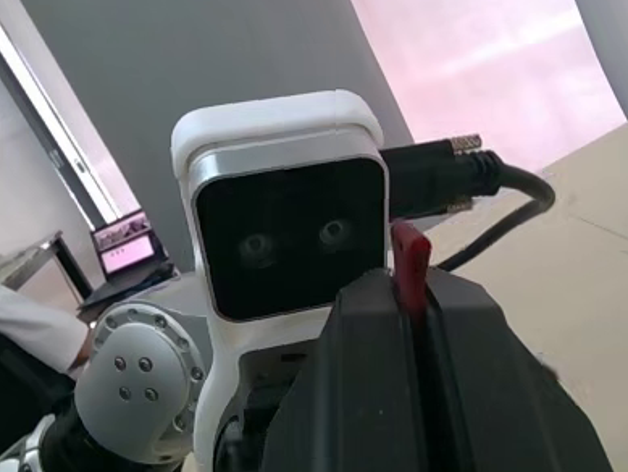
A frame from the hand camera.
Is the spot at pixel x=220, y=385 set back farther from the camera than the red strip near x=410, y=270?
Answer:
yes
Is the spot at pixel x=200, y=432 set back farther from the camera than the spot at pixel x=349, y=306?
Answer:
yes
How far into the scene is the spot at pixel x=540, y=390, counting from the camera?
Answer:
Maybe 7cm.
